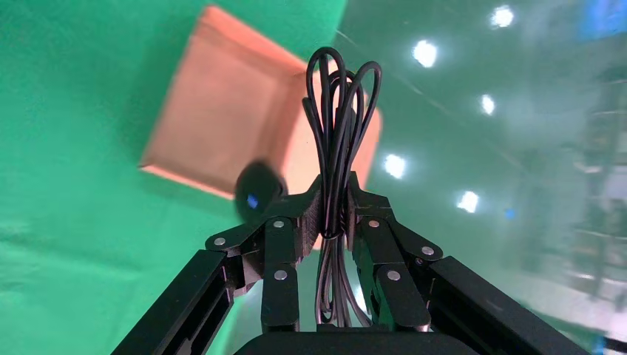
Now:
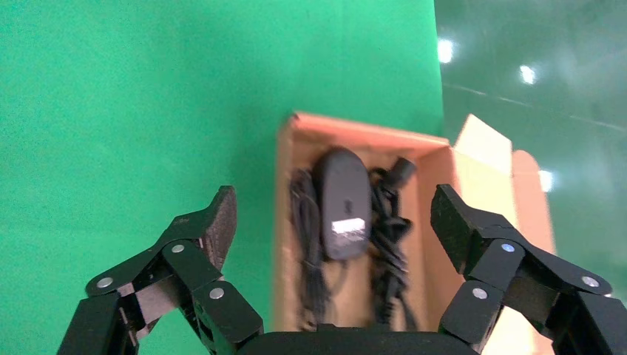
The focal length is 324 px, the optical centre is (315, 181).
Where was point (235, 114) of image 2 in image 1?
out of view
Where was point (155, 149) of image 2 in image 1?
out of view
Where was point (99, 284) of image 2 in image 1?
on the gripper
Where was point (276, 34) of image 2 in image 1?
out of view
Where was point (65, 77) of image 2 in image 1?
out of view
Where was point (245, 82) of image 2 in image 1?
out of view
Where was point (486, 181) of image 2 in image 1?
hidden
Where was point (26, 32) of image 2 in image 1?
out of view
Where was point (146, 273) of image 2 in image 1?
on the gripper
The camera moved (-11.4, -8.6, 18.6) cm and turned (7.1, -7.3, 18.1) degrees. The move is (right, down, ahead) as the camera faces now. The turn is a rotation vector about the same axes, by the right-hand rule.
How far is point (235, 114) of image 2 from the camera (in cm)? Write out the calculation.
Same point in image 1: out of view, so can't triangulate
Depth by eye ~ 30.3 cm
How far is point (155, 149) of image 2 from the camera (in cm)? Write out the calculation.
Same point in image 1: out of view, so can't triangulate
Depth by eye ~ 26.9 cm
